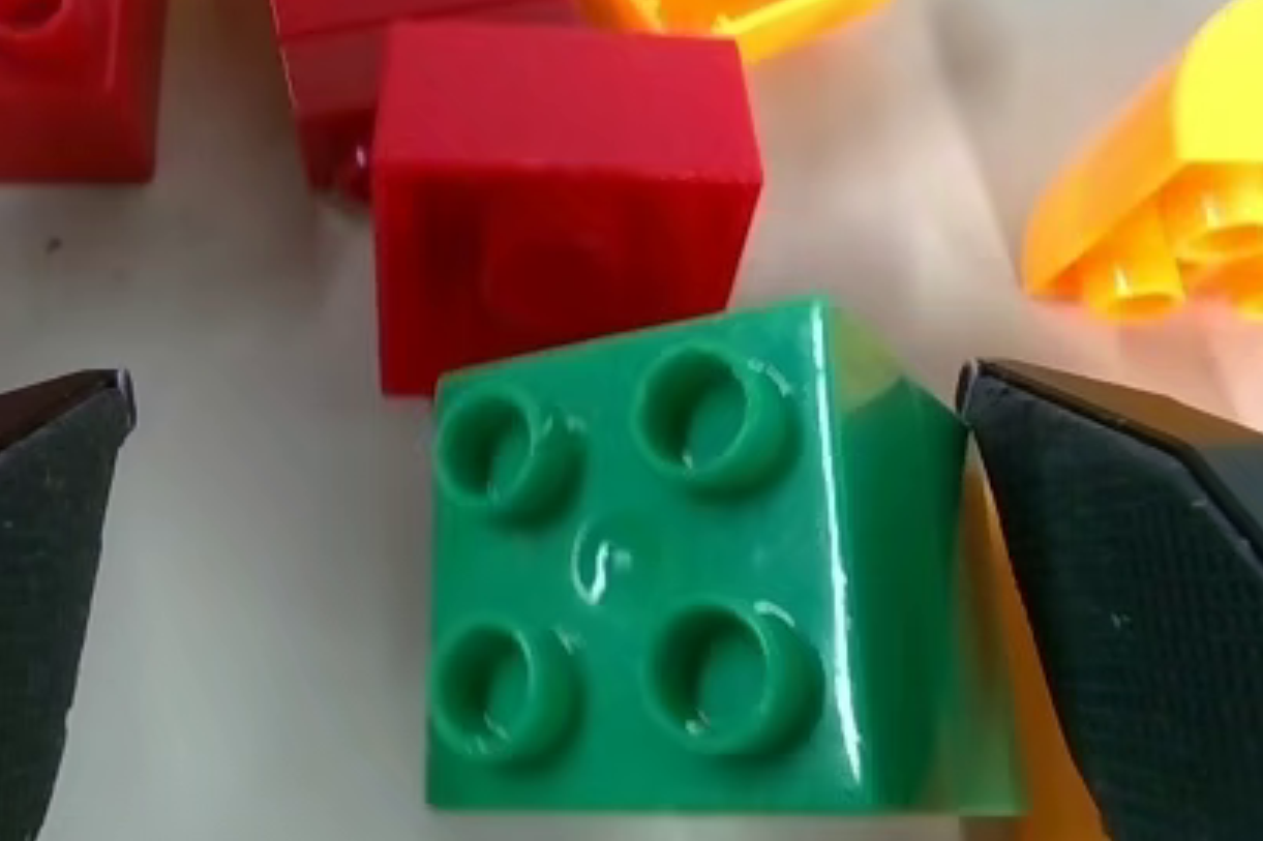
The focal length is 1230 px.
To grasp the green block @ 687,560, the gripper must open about 4.0 centimetres.
